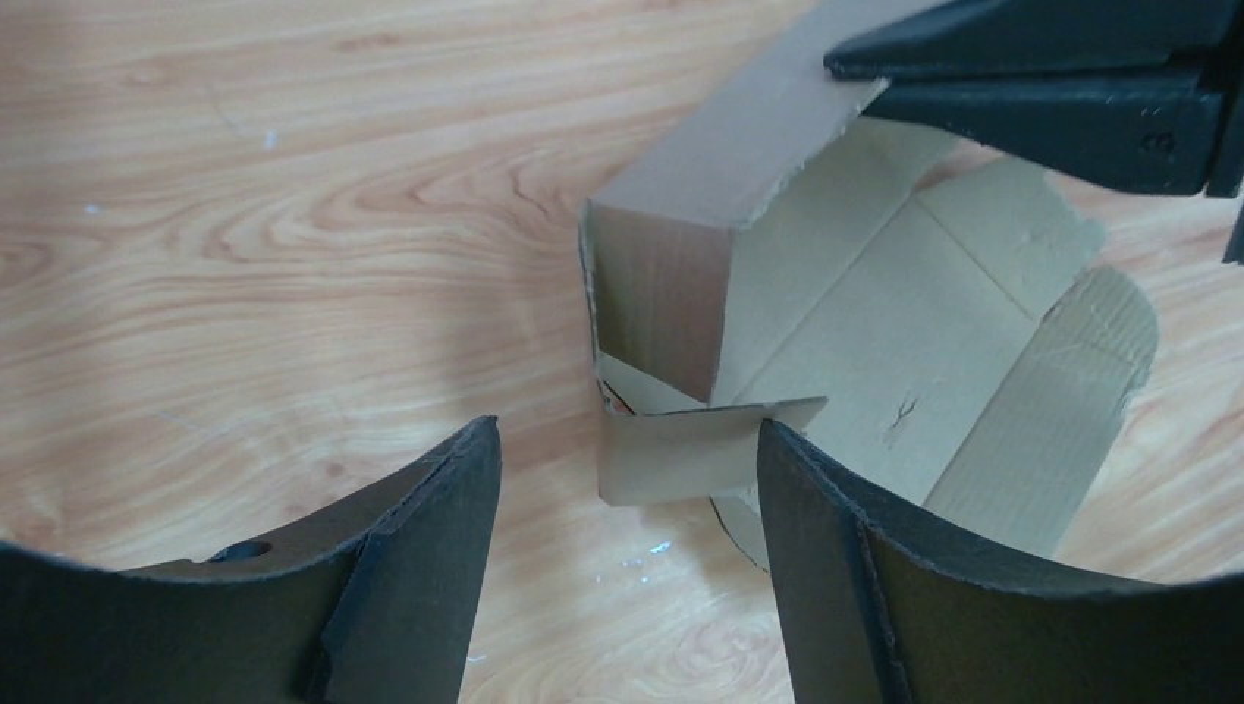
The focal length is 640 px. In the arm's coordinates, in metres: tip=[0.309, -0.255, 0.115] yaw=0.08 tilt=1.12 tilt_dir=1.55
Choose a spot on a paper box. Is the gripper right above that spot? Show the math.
Paper box: pixel (883, 311)
Where the gripper would land: (576, 458)
Error right in the picture: about 0.136 m
Error up in the picture: about 0.068 m
Picture right, in the arm's axes = (cos(yaw), sin(yaw)) = (cos(0.08), sin(0.08)) = (0.997, 0.080)
Picture up, in the arm's axes = (-sin(yaw), cos(yaw)) = (-0.080, 0.997)
Move = error right * picture right + error up * picture up = 0.136 * (0.997, 0.080) + 0.068 * (-0.080, 0.997) = (0.130, 0.079) m
Goal = tip + move = (0.309, -0.255) + (0.130, 0.079) = (0.439, -0.176) m
Length of the move = sqrt(0.130^2 + 0.079^2) = 0.152 m
Lined up (within 0.02 m)? 0.152 >= 0.02, so no
